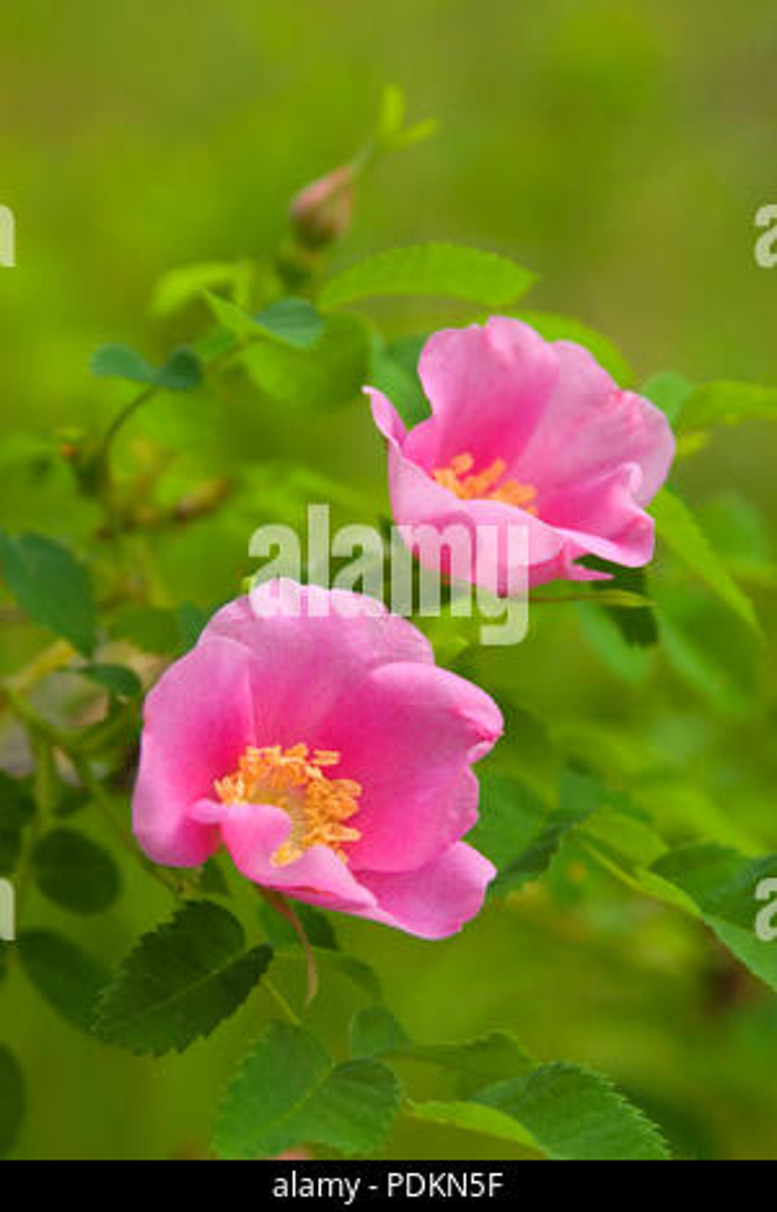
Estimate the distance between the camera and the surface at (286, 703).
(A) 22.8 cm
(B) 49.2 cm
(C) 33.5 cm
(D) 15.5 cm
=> C
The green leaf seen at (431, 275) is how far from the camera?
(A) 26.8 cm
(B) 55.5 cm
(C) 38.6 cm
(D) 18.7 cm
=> C
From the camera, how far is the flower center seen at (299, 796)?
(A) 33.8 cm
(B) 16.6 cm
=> A
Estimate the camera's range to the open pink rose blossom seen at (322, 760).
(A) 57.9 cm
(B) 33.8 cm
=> B
